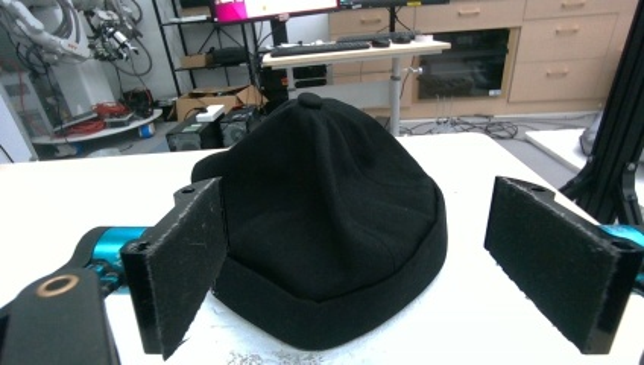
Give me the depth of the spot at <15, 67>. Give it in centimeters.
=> 238.5 centimeters.
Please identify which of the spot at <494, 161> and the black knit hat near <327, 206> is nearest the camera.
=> The black knit hat near <327, 206>.
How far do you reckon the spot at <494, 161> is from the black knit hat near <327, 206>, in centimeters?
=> 26.5 centimeters.
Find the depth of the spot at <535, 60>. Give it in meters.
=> 2.364 meters.
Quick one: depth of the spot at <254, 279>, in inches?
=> 7.1 inches.
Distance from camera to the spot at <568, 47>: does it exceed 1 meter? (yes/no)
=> Yes.
